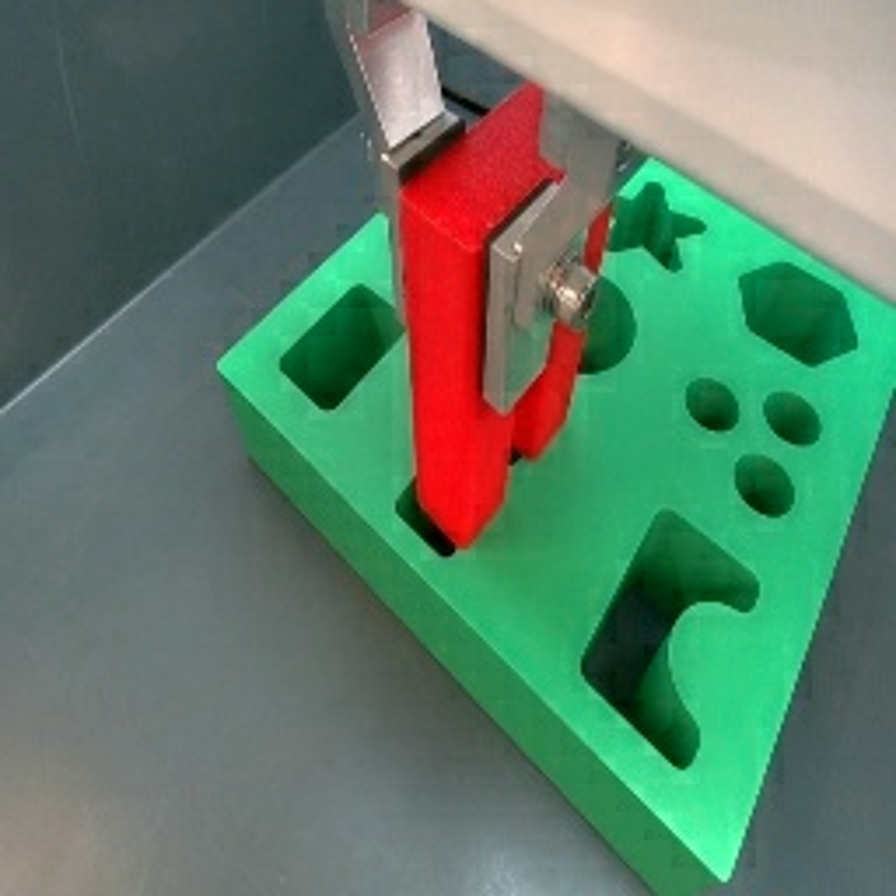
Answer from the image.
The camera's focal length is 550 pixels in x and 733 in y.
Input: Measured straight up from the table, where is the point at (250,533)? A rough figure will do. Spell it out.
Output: zero millimetres
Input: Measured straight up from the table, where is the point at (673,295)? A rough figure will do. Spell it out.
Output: forty-nine millimetres
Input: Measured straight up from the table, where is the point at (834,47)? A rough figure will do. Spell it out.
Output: one hundred ninety-two millimetres
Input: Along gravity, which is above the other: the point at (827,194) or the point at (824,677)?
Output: the point at (827,194)
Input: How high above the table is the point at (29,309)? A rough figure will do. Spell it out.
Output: twenty-five millimetres
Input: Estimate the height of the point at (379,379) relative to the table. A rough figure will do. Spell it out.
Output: forty-nine millimetres
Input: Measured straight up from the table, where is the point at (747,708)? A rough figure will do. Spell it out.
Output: forty-eight millimetres
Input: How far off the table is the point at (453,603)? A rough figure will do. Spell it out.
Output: forty-eight millimetres
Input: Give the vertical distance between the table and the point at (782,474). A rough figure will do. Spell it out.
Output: forty-six millimetres
